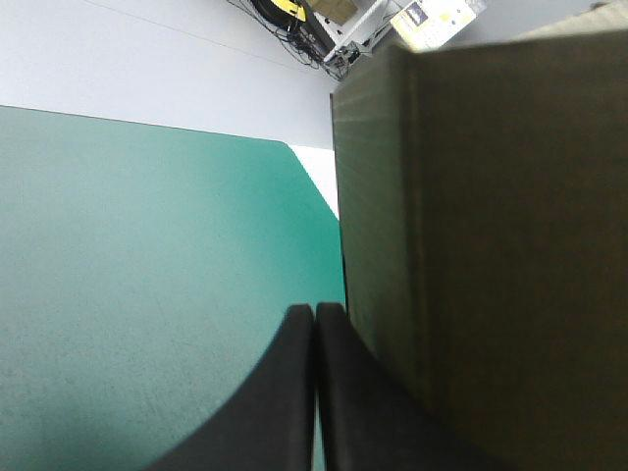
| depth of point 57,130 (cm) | 63.9 |
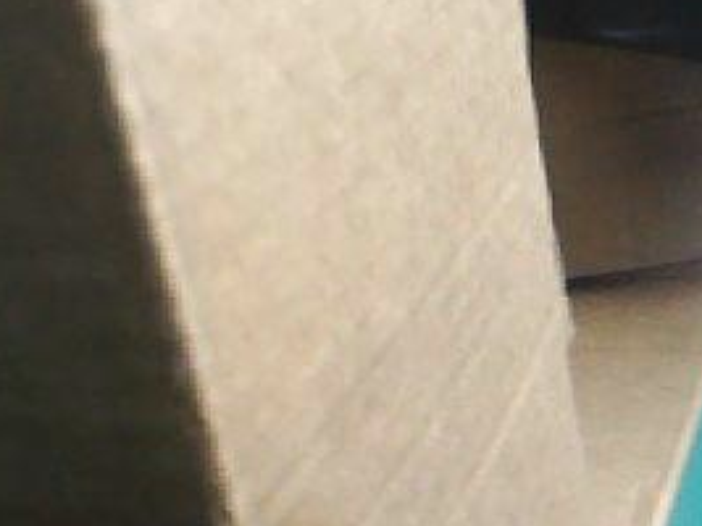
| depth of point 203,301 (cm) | 10.2 |
